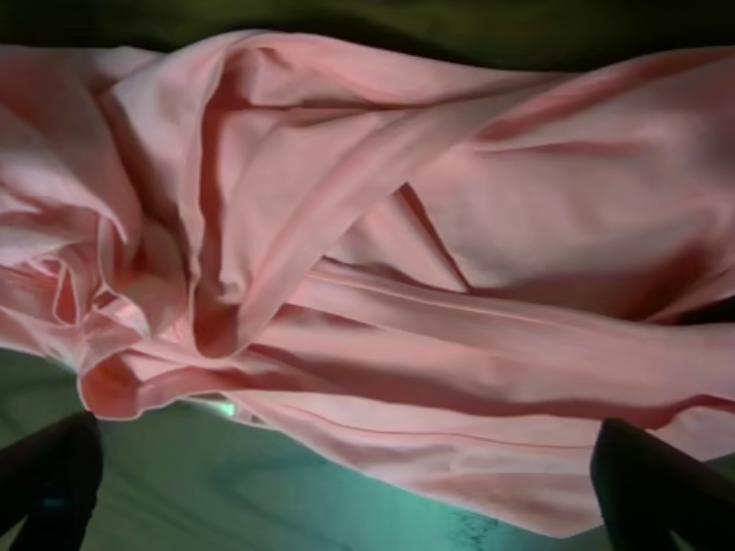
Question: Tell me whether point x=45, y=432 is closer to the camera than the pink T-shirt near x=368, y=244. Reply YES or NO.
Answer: YES

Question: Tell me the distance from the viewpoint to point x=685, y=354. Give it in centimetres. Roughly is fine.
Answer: 16 cm

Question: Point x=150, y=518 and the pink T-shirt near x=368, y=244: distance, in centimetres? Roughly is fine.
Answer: 24 cm

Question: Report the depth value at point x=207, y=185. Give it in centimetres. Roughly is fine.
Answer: 23 cm

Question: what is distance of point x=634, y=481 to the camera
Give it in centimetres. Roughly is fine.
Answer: 8 cm

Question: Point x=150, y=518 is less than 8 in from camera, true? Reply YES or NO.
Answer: NO

